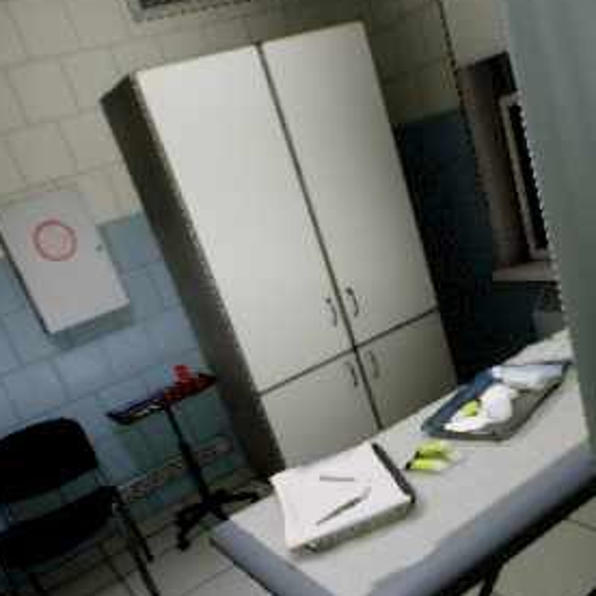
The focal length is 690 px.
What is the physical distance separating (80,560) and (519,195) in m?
3.04

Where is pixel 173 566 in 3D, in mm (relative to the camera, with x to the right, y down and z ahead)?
(-616, 1345, 3328)

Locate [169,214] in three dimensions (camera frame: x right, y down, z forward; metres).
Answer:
(-0.58, -0.35, 3.47)

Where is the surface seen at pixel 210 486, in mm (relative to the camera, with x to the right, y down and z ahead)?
(-497, 1102, 3918)

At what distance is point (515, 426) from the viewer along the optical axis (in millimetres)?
1857

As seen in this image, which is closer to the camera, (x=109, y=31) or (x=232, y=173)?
(x=232, y=173)

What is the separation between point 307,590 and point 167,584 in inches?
75.7

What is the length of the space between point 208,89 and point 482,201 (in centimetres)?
152

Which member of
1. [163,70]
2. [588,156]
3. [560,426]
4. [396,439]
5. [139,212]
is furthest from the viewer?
[139,212]

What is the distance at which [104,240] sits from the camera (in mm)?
3707

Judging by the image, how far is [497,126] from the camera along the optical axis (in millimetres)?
3761

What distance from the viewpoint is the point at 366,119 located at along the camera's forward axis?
12.2 ft

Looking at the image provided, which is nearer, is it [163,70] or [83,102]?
[163,70]

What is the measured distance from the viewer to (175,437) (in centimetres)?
385

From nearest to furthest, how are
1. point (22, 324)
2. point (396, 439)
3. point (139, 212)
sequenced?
1. point (396, 439)
2. point (22, 324)
3. point (139, 212)

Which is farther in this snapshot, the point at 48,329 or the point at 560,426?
the point at 48,329

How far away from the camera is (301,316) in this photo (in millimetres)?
3536

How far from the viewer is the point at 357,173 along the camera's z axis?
3.68m

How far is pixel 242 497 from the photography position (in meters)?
3.62

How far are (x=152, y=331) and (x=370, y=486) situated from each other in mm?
2242

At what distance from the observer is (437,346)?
12.9 feet

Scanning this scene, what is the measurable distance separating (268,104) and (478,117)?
109 centimetres

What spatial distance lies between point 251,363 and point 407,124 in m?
1.78
